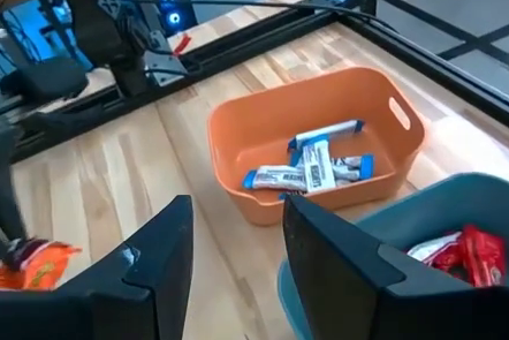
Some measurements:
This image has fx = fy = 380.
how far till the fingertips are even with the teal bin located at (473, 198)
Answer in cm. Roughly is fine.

18 cm

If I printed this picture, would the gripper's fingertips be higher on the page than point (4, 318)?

yes

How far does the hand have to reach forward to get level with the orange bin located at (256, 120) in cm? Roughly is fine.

35 cm

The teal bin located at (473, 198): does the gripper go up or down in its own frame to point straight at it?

down

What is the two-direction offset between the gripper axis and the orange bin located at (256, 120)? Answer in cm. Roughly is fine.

4 cm to the right; 7 cm down

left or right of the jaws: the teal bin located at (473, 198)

right

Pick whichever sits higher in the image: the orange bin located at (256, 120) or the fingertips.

the orange bin located at (256, 120)

